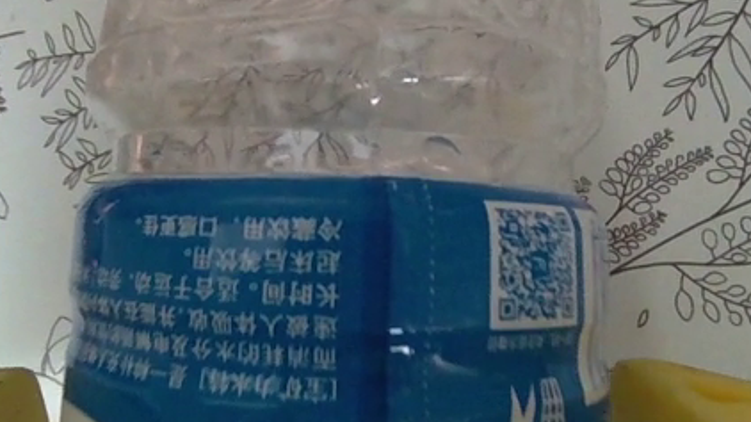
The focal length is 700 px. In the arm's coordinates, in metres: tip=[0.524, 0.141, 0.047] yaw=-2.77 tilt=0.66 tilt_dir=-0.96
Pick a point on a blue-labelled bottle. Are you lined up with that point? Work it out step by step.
Blue-labelled bottle: pixel (339, 132)
Going straight down, the gripper lands at: (325, 396)
Error right in the image ≈ 0.000 m
Error up in the image ≈ 0.041 m
Image right, in the arm's axes = (cos(yaw), sin(yaw)) = (cos(-2.77), sin(-2.77)) = (-0.932, -0.363)
Image up, in the arm's axes = (-sin(yaw), cos(yaw)) = (0.363, -0.932)
Move = error right × image right + error up × image up = 0.000 × (-0.932, -0.363) + 0.041 × (0.363, -0.932) = (0.015, -0.038) m
Target = tip + move = (0.524, 0.141) + (0.015, -0.038) = (0.539, 0.103) m
Distance to move = √(0.015² + (-0.038)²) = 0.041 m
Lined up (within 0.02 m)? 0.041 ≥ 0.02, so no
